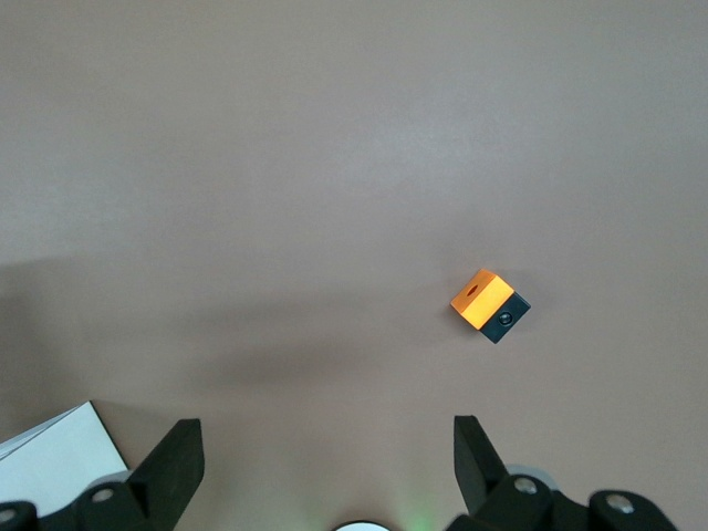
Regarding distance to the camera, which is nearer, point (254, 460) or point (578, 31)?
point (578, 31)

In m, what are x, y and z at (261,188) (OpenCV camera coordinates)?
(-0.138, -0.114, 0.622)

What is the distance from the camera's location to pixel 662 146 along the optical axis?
0.604 m

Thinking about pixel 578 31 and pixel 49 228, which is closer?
pixel 578 31

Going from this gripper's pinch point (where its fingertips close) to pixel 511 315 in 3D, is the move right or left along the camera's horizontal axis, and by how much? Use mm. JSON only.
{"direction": "right", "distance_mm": 216}

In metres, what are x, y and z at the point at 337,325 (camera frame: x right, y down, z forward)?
(-0.028, 0.088, 0.648)

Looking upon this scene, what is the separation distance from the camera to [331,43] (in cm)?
59.2

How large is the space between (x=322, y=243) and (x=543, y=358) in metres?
0.379

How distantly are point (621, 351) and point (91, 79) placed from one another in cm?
87.6

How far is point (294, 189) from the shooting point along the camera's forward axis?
62.1cm

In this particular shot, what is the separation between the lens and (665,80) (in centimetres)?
59.1

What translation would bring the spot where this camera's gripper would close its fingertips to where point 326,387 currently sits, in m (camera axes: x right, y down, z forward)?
(-0.035, 0.127, 0.498)

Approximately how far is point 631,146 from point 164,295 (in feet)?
2.352

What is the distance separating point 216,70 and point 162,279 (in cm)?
31.4

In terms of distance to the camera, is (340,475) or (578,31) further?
(340,475)

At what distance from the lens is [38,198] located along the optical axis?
62.7 centimetres

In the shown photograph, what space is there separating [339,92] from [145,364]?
50.3cm

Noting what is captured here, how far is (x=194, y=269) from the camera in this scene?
2.098 ft

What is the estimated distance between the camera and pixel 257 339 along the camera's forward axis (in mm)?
653

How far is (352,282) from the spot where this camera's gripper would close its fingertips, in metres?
0.476

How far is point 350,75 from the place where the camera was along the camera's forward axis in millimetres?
598

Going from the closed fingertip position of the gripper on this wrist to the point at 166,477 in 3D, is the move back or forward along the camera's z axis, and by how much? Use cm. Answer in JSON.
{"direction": "back", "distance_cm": 4.3}

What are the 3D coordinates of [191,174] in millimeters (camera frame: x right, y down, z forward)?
(-240, -135, 621)

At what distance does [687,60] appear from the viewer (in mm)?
587

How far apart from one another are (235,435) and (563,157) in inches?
25.59
